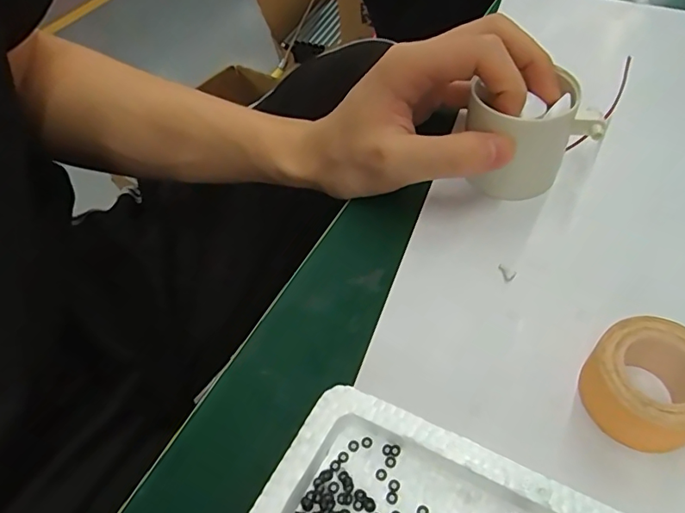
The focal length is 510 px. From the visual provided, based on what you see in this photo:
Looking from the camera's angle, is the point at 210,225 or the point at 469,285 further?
the point at 210,225

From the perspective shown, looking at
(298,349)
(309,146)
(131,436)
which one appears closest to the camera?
(298,349)

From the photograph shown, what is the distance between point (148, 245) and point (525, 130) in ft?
0.986

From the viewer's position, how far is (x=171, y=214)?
0.412 m

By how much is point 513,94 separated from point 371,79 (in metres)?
0.072

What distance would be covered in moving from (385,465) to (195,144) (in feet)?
0.755

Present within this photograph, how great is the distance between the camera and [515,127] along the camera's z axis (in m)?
0.238

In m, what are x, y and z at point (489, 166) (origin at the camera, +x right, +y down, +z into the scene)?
(0.070, -0.043, 0.238)

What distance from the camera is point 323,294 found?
24.4cm

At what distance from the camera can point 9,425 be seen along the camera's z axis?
32.2 cm

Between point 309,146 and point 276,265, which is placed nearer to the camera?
point 309,146

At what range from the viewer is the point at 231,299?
1.342ft

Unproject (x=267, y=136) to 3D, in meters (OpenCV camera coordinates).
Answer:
(-0.044, -0.072, 0.307)

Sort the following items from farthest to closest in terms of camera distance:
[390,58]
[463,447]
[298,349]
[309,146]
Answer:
1. [309,146]
2. [390,58]
3. [298,349]
4. [463,447]

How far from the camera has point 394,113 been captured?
0.255 m

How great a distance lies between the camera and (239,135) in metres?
0.312

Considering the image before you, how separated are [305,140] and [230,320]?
0.178 metres

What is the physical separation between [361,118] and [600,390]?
16.8cm

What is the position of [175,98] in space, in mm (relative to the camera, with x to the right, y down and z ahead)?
(-105, -100, 329)

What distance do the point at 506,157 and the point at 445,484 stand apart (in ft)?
0.494

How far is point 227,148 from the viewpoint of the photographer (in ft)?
1.035

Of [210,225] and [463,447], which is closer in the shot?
[463,447]

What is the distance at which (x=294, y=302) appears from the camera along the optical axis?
0.241m
